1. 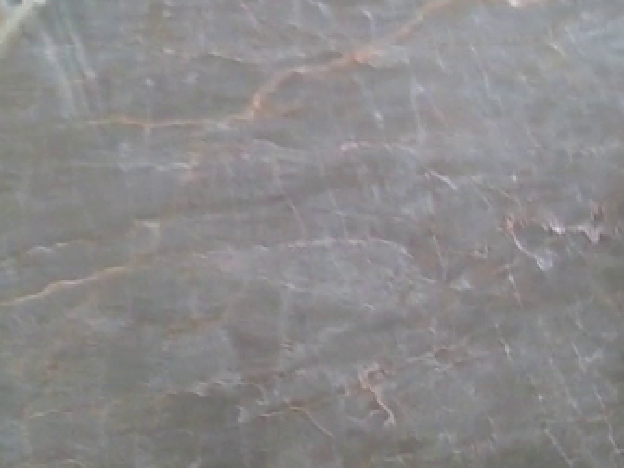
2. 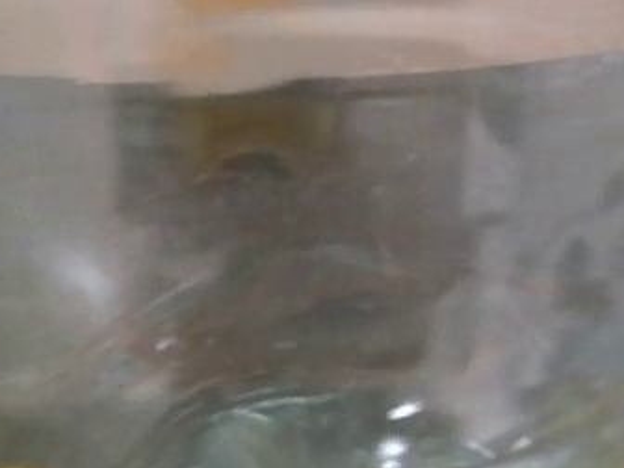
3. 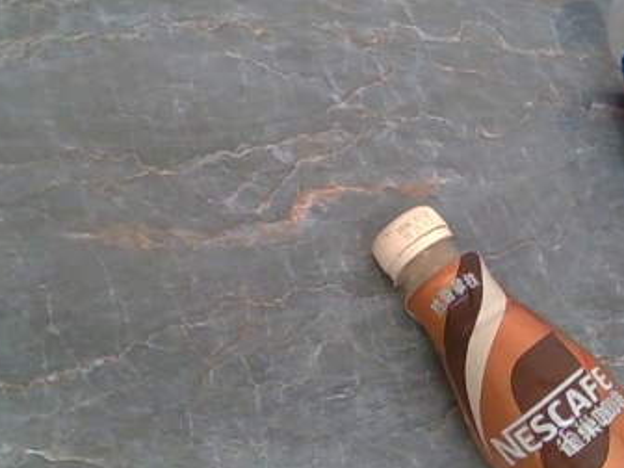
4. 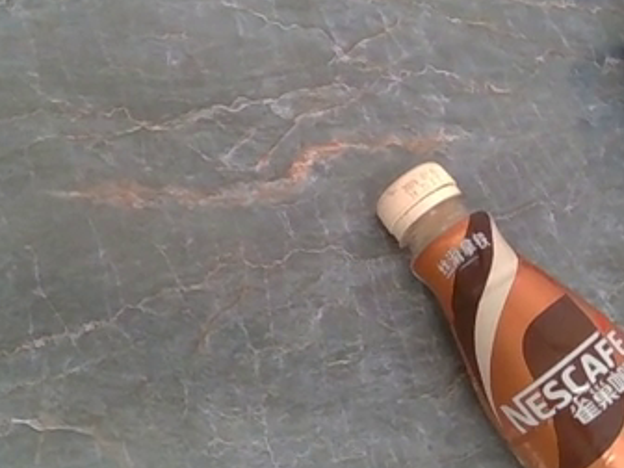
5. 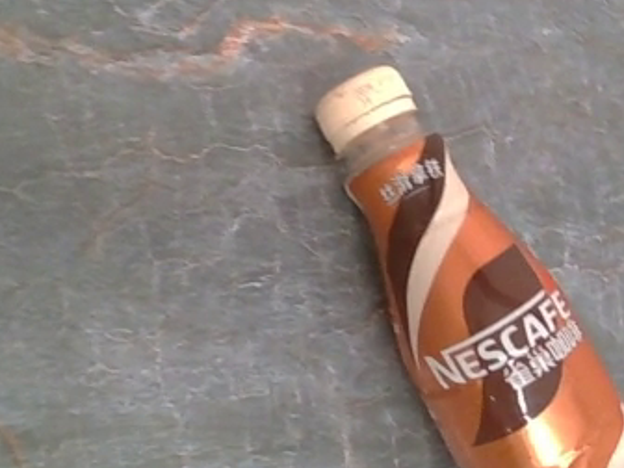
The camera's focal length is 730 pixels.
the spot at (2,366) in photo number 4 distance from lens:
23 cm
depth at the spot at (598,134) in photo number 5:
37 cm
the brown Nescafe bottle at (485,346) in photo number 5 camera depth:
22 cm
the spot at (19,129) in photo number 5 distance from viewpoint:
20 cm
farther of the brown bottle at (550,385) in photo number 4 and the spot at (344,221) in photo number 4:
the spot at (344,221) in photo number 4
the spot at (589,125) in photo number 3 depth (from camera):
42 cm
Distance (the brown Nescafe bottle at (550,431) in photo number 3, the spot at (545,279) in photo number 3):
11 cm
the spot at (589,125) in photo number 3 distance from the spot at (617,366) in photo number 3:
15 cm
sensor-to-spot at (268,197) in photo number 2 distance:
9 cm
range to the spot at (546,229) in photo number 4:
34 cm
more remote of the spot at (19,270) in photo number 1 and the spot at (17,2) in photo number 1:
the spot at (17,2) in photo number 1
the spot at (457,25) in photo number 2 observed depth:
10 cm
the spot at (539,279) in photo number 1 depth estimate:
27 cm
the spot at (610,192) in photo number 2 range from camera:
10 cm
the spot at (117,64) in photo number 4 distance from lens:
29 cm
